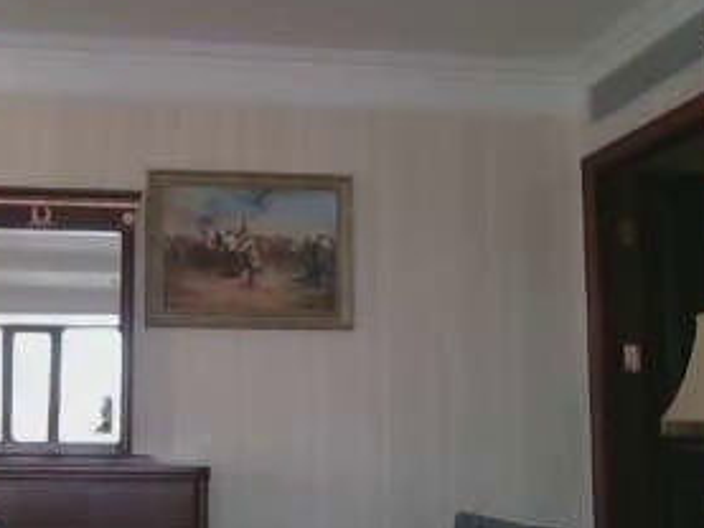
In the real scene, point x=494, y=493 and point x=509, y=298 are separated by 0.8 m, point to point.
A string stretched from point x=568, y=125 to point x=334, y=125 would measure 1.0 m.
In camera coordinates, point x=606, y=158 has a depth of 4.0 m.
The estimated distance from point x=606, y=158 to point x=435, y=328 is 0.9 m.
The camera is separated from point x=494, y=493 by 3.9 m.
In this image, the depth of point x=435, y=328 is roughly 4.0 m.
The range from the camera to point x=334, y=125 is 4.0 m.
